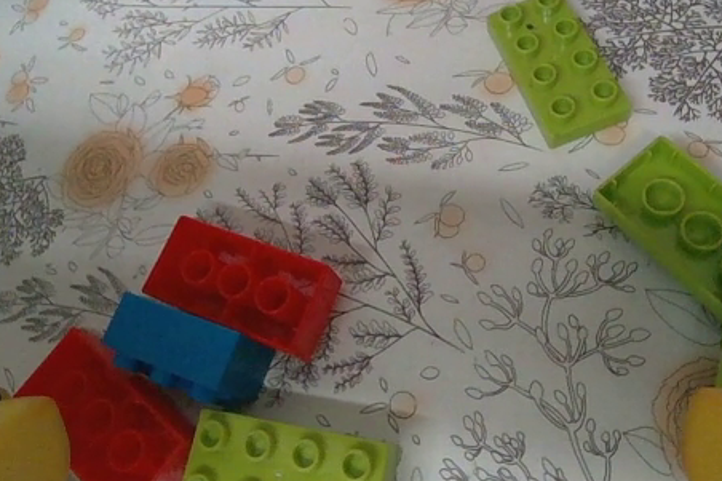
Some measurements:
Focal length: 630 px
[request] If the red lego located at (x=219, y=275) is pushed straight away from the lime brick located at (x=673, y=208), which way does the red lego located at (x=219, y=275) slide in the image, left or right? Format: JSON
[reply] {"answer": "left"}
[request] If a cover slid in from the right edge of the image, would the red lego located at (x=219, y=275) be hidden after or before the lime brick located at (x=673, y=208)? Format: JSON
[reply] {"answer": "after"}
